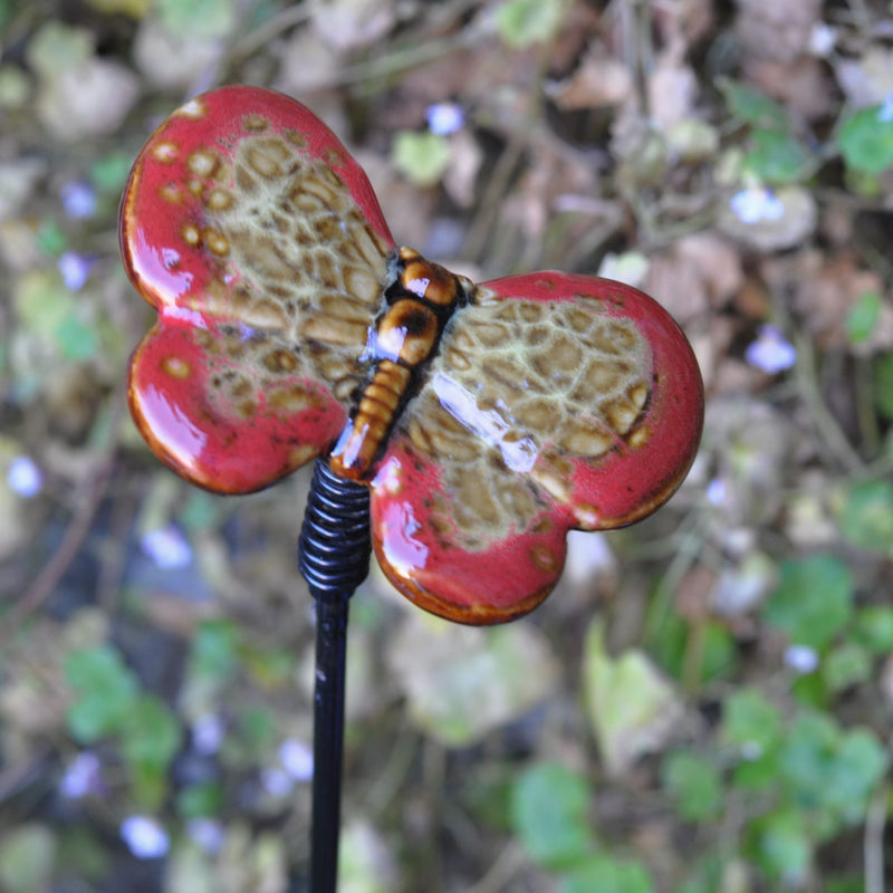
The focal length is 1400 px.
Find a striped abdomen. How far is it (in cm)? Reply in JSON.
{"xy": [396, 357], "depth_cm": 18.9}
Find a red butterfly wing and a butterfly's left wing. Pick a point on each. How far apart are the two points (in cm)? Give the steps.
Red butterfly wing: pixel (248, 285), depth ~ 18.9 cm
Butterfly's left wing: pixel (533, 441), depth ~ 19.1 cm
Gap in the image plane ~ 4.4 cm
Depth gap = 19.1 - 18.9 = 0.2 cm
Distance = sqrt(gap in the image plane**2 + depth gap**2) = sqrt(4.4**2 + 0.2**2) = 4.4 cm
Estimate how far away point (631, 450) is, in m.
0.192
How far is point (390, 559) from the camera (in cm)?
18.8
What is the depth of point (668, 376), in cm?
19.6
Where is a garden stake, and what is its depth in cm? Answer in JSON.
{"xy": [383, 382], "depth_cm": 18.8}
